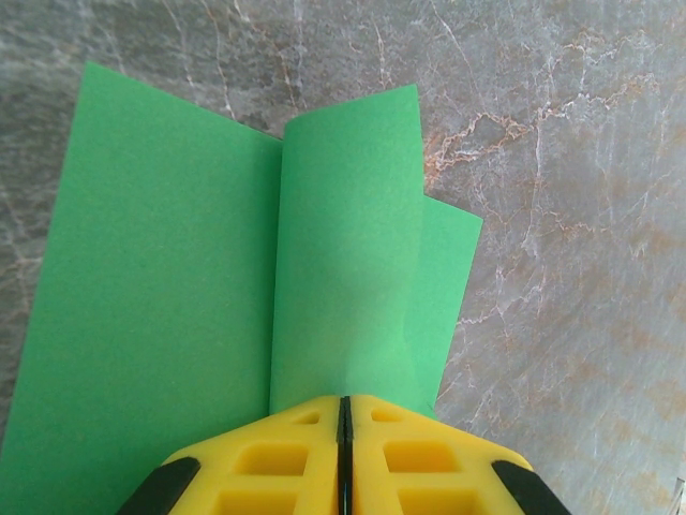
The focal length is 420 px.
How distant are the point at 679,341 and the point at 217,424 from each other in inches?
17.37

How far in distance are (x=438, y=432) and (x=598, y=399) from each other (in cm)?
21.3

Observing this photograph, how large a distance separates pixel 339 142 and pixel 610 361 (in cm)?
24.1

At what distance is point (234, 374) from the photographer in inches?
2.97

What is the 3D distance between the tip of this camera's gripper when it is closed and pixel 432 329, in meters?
0.04

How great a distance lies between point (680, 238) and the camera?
305 millimetres

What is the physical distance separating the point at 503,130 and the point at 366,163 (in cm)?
7.0

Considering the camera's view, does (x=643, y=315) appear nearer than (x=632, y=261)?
No

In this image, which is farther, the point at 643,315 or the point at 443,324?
the point at 643,315

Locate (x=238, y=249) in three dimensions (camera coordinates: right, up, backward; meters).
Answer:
(-0.017, 0.002, -0.072)

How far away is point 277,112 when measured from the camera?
0.240 feet

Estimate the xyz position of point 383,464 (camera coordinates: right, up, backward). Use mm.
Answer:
(7, -30, -62)

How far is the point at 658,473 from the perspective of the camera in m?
0.41

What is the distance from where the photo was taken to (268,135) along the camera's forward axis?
72 mm

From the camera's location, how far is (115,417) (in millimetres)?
63

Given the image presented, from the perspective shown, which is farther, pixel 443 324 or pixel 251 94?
pixel 443 324

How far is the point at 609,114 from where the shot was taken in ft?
0.57

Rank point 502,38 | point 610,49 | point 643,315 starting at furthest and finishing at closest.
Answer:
point 643,315 > point 610,49 > point 502,38

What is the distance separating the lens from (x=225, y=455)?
0.06 m

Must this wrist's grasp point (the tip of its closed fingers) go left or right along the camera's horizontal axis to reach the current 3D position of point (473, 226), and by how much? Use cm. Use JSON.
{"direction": "right", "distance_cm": 3.7}

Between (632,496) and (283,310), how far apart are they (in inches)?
16.37

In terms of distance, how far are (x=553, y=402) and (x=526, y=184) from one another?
4.25 inches

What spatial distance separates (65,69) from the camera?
0.173 ft

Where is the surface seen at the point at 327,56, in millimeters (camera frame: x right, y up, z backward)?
(-2, 38, -78)

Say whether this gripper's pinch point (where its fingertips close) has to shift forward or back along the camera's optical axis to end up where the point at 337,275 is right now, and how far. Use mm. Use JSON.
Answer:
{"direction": "back", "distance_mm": 18}

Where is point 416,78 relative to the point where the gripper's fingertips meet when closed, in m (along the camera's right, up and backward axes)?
(0.017, 0.075, -0.001)

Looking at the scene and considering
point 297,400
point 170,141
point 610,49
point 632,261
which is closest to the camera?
point 170,141
